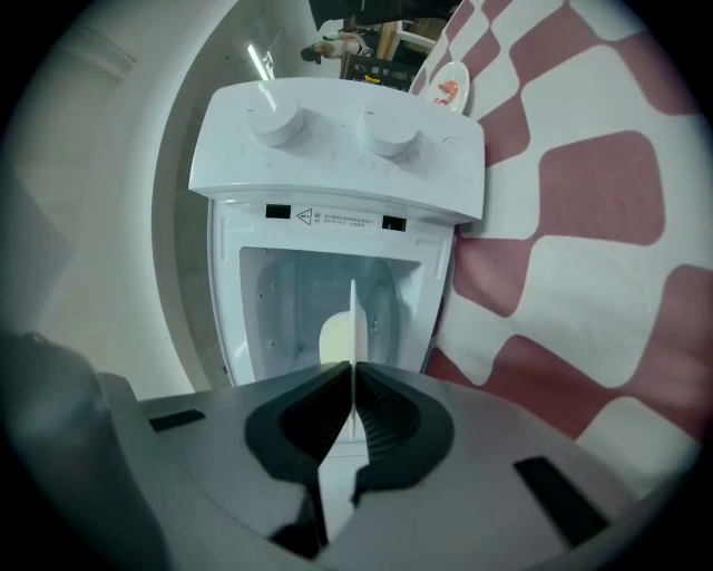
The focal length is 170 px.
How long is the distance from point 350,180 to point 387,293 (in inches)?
6.29

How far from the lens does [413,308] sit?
0.583 ft

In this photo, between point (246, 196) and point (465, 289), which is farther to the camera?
point (465, 289)

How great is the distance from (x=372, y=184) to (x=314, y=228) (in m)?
0.061

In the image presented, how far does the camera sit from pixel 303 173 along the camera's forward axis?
0.321ft

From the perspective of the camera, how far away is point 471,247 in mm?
151

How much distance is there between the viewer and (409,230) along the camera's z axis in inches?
5.86

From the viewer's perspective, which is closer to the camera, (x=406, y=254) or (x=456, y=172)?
(x=456, y=172)

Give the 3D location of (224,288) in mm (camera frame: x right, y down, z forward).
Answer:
(-131, 7, 139)

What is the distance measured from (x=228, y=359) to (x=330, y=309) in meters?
0.286

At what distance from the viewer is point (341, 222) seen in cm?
14.0

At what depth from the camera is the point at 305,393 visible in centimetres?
6.5

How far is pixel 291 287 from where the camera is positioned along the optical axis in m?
0.376

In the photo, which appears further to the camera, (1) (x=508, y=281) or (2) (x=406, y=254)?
(2) (x=406, y=254)

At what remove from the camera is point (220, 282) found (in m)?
0.137

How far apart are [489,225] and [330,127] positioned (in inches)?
6.13

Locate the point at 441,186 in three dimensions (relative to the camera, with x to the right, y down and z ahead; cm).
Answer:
(6.3, -7.2, 11.0)

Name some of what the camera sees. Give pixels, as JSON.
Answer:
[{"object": "plate", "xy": [353, 318]}]
